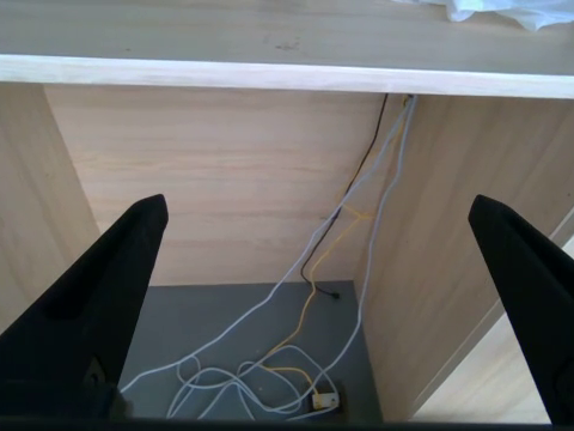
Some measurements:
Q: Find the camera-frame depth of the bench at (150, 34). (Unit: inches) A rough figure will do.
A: 11 inches
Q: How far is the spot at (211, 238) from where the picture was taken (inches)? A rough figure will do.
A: 43 inches
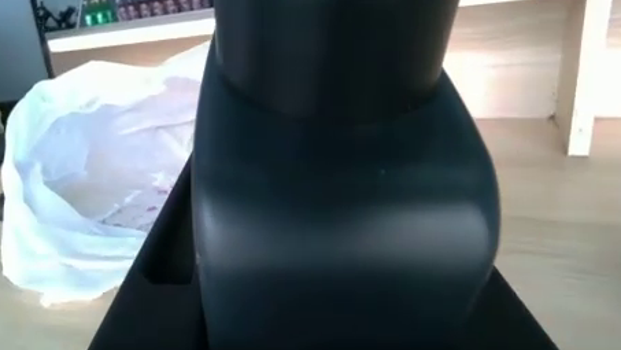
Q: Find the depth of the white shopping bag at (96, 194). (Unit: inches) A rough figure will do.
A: 21 inches
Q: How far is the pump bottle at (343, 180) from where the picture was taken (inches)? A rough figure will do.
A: 2 inches
